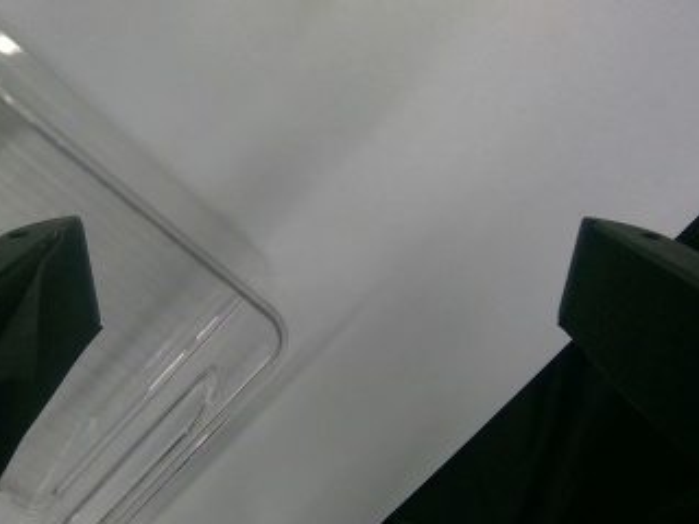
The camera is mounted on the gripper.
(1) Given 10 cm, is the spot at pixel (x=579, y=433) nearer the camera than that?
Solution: No.
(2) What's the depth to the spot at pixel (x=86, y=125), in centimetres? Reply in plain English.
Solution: The depth is 16.3 cm.
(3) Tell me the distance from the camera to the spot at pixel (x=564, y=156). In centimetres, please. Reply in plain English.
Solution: Maybe 21.0 cm.
